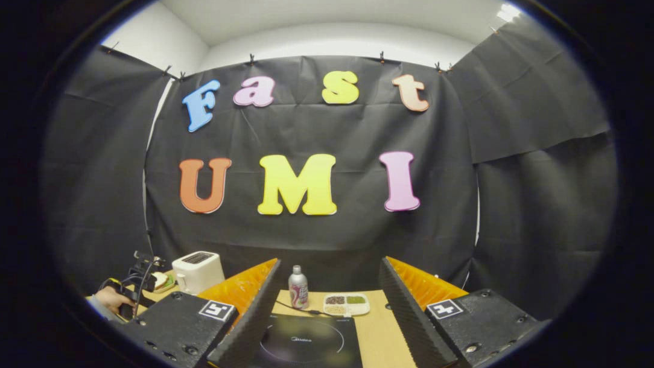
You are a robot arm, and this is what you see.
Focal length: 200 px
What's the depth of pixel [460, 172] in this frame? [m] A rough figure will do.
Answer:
0.82m
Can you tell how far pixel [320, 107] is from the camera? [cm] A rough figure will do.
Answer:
94cm
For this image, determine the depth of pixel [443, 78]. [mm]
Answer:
906mm
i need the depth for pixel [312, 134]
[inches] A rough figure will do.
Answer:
36in
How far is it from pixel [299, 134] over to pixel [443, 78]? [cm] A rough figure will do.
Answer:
102cm
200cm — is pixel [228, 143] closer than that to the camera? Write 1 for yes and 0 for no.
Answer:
1
